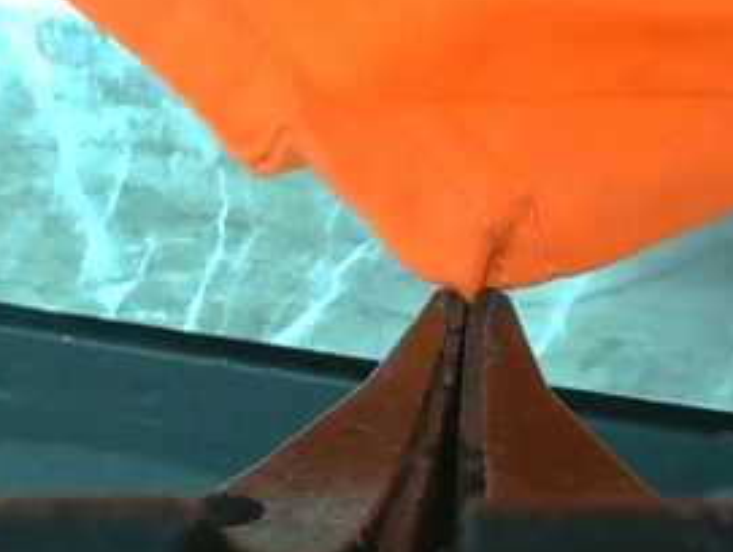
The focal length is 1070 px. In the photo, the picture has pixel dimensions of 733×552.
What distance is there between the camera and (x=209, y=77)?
208 mm

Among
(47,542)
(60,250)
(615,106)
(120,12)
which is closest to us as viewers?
(47,542)

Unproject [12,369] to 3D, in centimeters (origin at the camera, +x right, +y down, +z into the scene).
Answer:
(-8.1, 2.1, 26.1)

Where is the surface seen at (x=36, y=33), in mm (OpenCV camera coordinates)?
(-67, -50, 223)

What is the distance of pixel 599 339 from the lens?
0.217 meters

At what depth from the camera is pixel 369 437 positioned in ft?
0.316

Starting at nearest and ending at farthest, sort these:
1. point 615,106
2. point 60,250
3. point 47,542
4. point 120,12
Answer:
point 47,542 → point 615,106 → point 120,12 → point 60,250

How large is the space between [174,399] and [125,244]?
0.038 meters

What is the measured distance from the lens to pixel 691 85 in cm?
18.3

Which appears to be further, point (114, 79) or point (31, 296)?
point (31, 296)

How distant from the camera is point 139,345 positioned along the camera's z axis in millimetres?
250

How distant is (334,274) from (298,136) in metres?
0.035

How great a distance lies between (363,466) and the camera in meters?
0.090

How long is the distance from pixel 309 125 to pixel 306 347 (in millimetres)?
55

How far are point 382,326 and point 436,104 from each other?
0.181 feet

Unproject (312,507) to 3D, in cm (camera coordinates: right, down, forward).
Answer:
(-0.4, 1.7, 8.0)

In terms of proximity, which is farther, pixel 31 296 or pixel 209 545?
pixel 31 296

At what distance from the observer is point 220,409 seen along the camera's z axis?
0.820ft

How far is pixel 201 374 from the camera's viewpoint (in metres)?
0.247

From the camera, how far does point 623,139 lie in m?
0.186

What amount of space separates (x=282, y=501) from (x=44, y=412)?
0.639 ft

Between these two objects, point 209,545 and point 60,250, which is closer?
point 209,545
